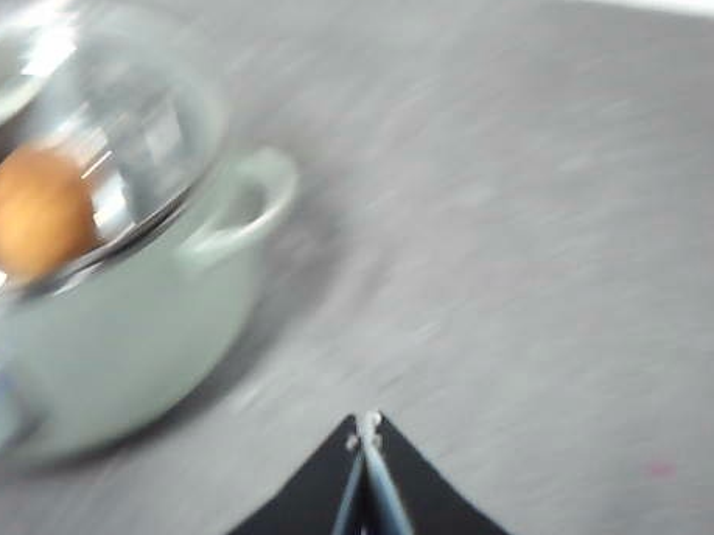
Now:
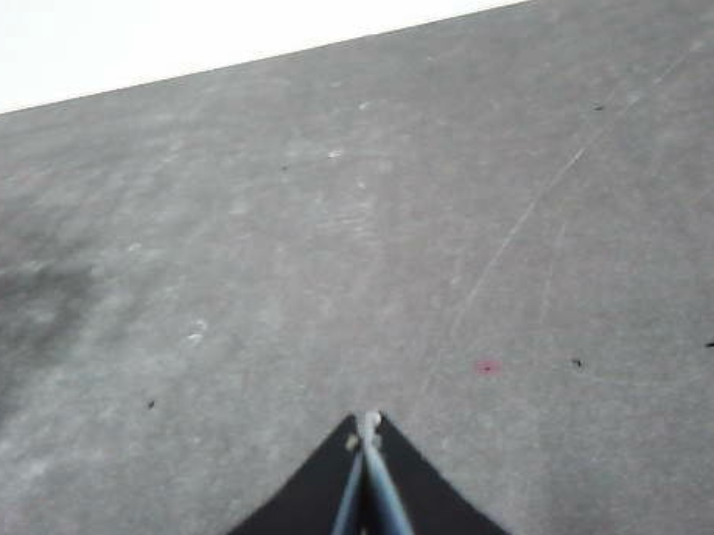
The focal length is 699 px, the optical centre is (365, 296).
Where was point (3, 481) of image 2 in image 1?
[276, 407]
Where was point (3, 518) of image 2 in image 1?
[277, 443]
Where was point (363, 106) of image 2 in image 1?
[616, 108]
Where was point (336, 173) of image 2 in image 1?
[576, 190]
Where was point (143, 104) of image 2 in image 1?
[397, 4]
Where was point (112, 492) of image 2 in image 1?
hidden
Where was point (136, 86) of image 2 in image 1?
out of view
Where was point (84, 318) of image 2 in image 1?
[338, 267]
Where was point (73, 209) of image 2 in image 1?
[328, 126]
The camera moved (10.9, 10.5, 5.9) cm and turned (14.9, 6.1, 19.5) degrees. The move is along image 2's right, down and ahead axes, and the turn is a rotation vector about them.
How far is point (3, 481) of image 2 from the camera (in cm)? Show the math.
Same point in image 1: (276, 407)
Lens distortion: small
Corrected for the turn = (276, 407) rotated by (-14.9, -6.1, -19.5) degrees = (269, 647)
Parallax in x = 269 − 3 = 266 px
Pixels from centre = 269 − 365 = -96 px
Depth = (focal length × move right − pixels from centre × move ahead) ÷ parallax = (699 × 10.9 − (-96) × 5.9) ÷ 266 = (7619.1 − (-566.4)) ÷ 266 = 8185.5 ÷ 266 = 30.8 cm
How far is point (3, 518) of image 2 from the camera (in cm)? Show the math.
Same point in image 1: (277, 443)
Lens distortion: small
Corrected for the turn = (277, 443) rotated by (-14.9, -6.1, -19.5) degrees = (283, 688)
Parallax in x = 283 − 3 = 280 px
Pixels from centre = 283 − 365 = -82 px
Depth = (focal length × move right − pixels from centre × move ahead) ÷ parallax = (699 × 10.9 − (-82) × 5.9) ÷ 280 = (7619.1 − (-483.8)) ÷ 280 = 8102.9 ÷ 280 = 28.9 cm
